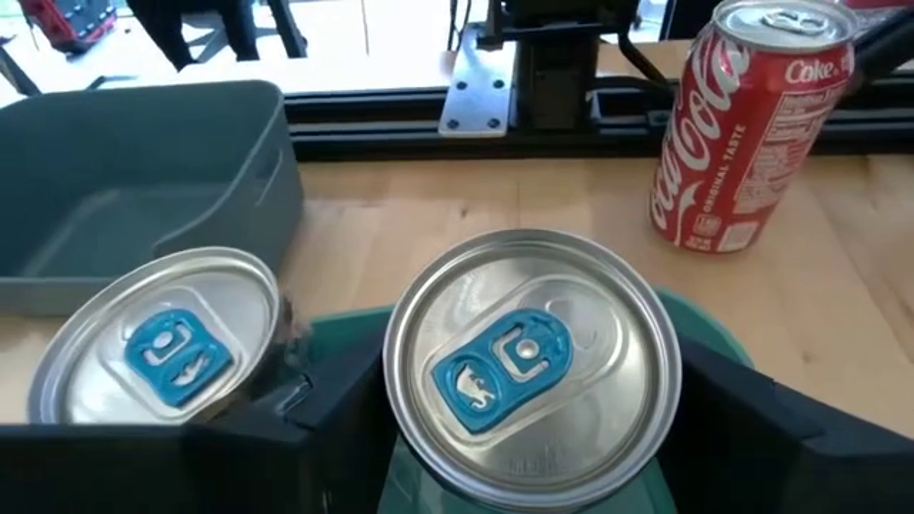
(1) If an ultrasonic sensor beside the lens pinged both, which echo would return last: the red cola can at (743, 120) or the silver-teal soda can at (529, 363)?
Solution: The red cola can.
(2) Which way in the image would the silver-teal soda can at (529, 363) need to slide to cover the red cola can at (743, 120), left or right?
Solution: Right.
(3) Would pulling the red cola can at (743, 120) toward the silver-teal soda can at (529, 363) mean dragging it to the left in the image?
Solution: Yes.
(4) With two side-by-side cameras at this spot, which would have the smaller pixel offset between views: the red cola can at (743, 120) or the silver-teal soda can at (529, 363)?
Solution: The red cola can.
